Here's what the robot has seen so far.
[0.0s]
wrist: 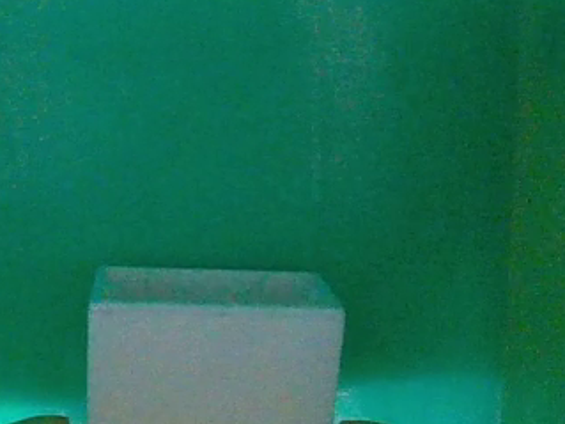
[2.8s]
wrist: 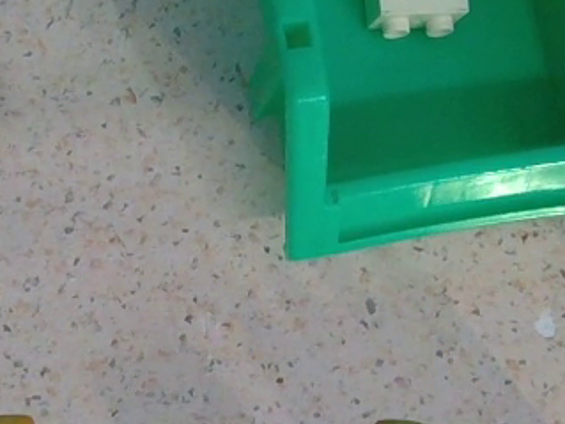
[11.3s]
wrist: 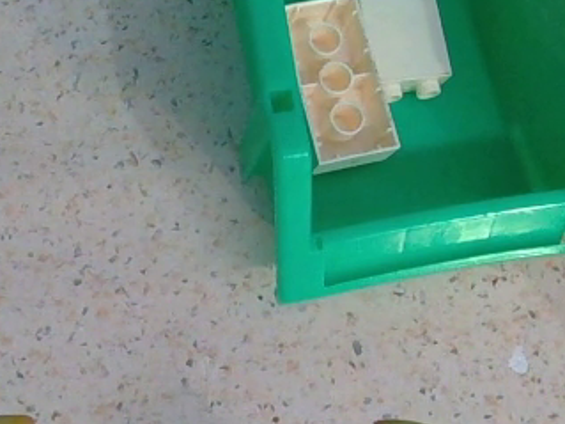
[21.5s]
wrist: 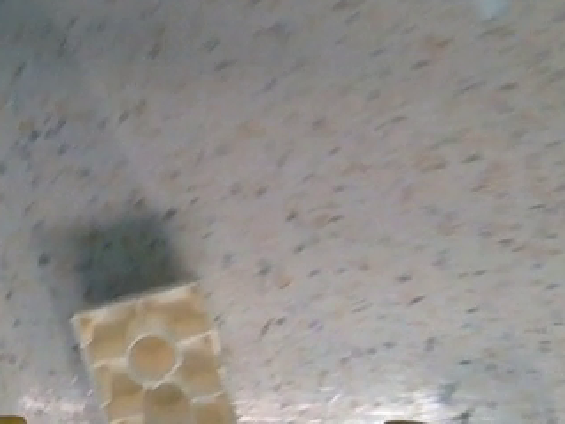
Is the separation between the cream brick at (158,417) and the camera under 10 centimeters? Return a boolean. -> false
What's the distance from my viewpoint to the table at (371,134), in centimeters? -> 18.5
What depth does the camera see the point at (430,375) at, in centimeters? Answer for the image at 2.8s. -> 25.1
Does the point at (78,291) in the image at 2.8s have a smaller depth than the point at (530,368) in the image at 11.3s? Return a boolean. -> true
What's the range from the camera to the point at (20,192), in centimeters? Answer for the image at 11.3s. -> 25.8
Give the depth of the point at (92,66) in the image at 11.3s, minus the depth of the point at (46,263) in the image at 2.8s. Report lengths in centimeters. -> 3.9
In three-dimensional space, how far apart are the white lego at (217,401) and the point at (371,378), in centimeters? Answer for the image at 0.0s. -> 2.9
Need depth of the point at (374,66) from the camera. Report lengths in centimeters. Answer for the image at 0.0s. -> 9.4
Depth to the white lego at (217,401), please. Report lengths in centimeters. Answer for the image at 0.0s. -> 8.3
